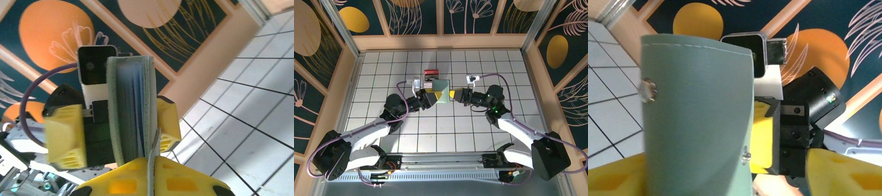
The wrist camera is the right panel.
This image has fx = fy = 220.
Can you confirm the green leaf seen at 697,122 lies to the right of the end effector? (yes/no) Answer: No
